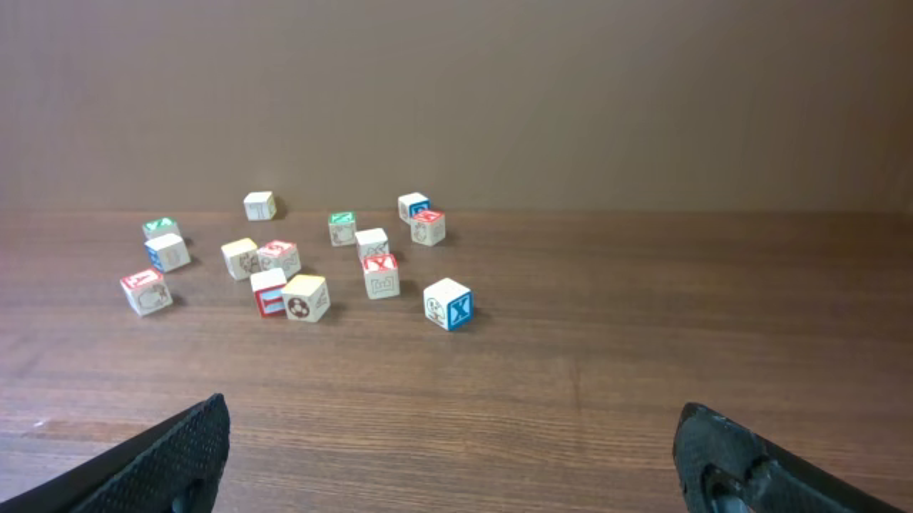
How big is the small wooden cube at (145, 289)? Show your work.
Physical size ≈ 4.1 cm
Opposite edges: (138, 272), (154, 311)
Apparent size = √((154 − 138)² + (311 − 272)²) = 42 px
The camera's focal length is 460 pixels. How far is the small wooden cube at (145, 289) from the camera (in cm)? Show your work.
Distance = focal length × physical size / apparent size = 460 × 4.1 / 42 = 44.9 cm
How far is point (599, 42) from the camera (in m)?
0.52
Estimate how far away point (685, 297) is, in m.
0.43
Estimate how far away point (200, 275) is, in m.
0.50
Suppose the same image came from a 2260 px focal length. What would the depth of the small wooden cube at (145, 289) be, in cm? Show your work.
Distance = focal length × physical size / apparent size = 2260 × 4.1 / 42 = 220.6 cm
